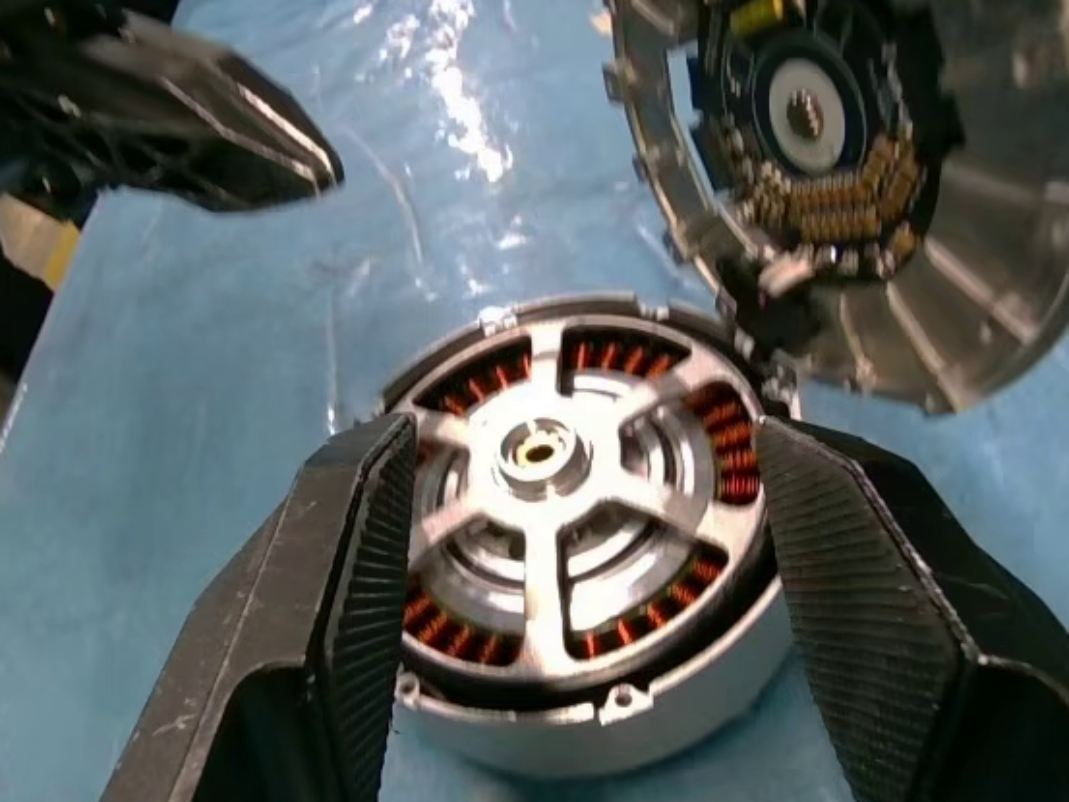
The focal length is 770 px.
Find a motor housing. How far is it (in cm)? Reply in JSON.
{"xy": [567, 717], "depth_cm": 11.0}
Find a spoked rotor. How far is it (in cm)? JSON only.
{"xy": [555, 503], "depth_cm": 13.5}
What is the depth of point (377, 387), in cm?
21.6
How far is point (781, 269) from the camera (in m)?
0.13
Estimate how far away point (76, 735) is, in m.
0.16
